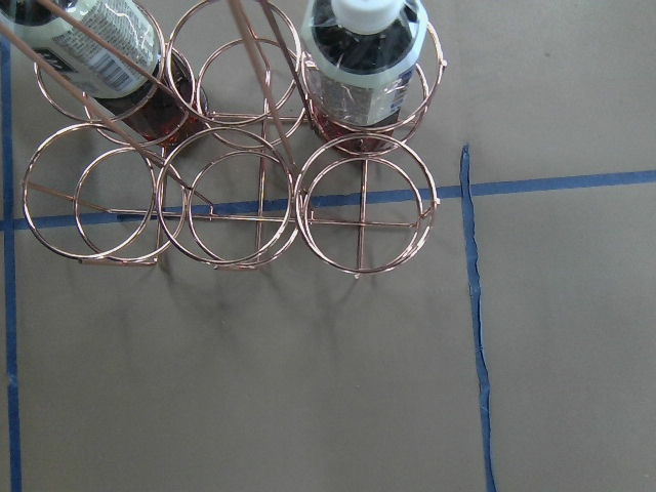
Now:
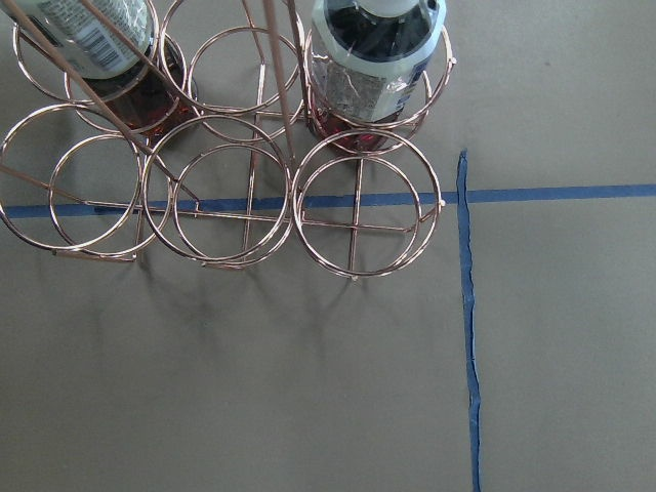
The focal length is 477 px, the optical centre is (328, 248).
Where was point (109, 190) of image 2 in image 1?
[129, 198]
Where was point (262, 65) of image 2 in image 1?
[268, 71]
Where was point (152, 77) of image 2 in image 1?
[161, 93]
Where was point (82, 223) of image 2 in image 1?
[106, 231]
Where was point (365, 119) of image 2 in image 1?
[361, 123]
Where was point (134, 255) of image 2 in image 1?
[155, 259]
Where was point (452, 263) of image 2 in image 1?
[458, 256]
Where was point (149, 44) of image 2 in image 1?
[157, 63]
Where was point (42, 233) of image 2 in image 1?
[70, 241]
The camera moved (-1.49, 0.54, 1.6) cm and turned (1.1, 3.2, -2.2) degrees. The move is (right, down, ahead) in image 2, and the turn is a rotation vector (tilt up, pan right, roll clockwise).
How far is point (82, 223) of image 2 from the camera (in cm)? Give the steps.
In image 1: (106, 231)
Lens distortion: small
Corrected for the turn = (106, 231) rotated by (-1.1, -3.2, 2.2) degrees = (74, 231)
Parallax in x = 74 - 82 = -8 px, too small to triangulate
Estimated depth ≈ 38.8 cm
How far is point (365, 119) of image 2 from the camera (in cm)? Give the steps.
In image 1: (361, 123)
Lens distortion: small
Corrected for the turn = (361, 123) rotated by (-1.1, -3.2, 2.2) degrees = (339, 134)
Parallax in x = 339 - 365 = -26 px
Pixels from centre = 339 - 328 = 11 px
Depth = (focal length * move right - pixels from centre * move ahead) / parallax = (477 * (-1.49) - 11 * 1.6) / (-26) = (-710.73 - 17.6) / (-26) = -728.33 / (-26) = 28.0 cm
